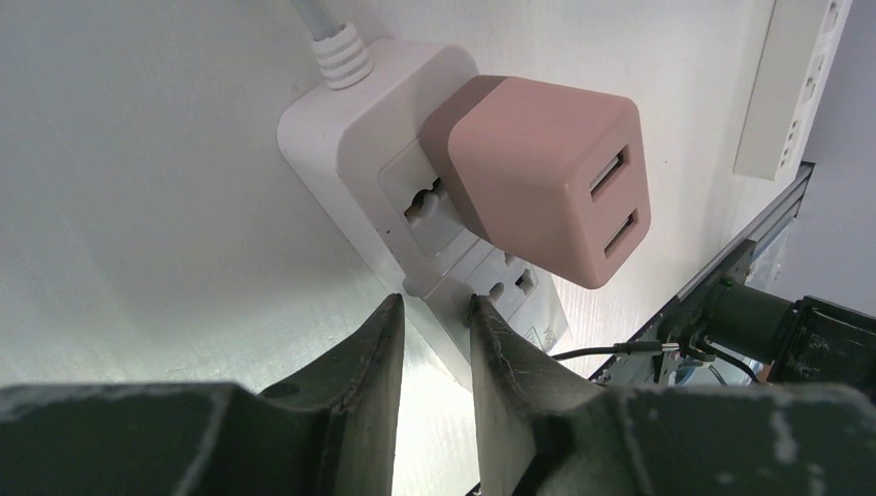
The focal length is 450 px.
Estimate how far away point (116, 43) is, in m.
0.090
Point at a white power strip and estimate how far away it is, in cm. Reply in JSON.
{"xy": [352, 124], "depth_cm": 9.5}
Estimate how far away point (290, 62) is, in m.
0.114
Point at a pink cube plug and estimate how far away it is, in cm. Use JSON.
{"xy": [542, 191], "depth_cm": 8.5}
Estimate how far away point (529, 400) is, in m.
0.064
